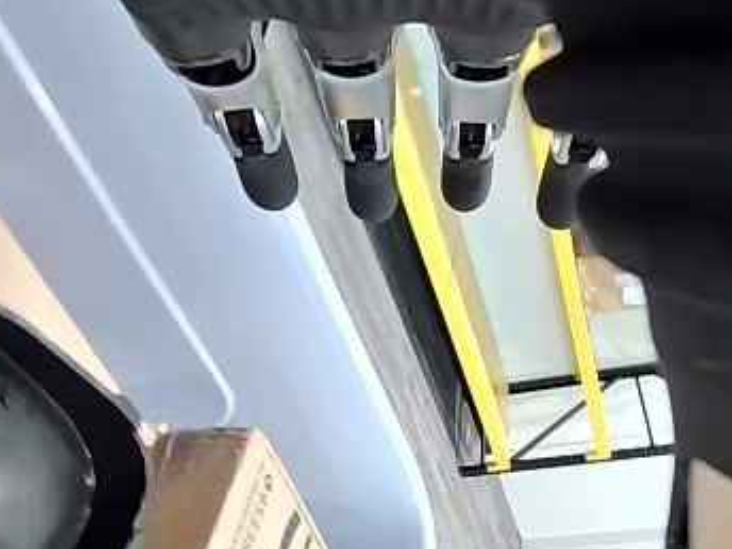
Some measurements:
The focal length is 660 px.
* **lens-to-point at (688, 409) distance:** 6.4 cm
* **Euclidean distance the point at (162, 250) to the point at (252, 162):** 15.2 cm
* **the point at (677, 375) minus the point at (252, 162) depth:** -9.6 cm
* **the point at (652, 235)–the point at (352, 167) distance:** 12.0 cm
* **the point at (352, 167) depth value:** 17.5 cm
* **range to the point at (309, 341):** 32.4 cm
